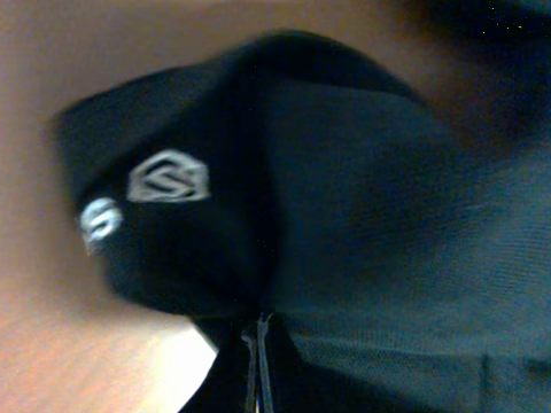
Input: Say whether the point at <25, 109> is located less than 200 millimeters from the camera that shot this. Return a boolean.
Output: True
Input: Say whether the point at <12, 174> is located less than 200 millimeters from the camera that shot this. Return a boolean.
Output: True
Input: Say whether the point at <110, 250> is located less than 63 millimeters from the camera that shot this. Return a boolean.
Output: False
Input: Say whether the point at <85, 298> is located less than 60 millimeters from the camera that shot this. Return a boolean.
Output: False
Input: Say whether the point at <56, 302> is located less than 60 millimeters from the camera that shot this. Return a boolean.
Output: False
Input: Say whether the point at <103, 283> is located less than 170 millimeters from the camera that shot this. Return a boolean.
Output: True
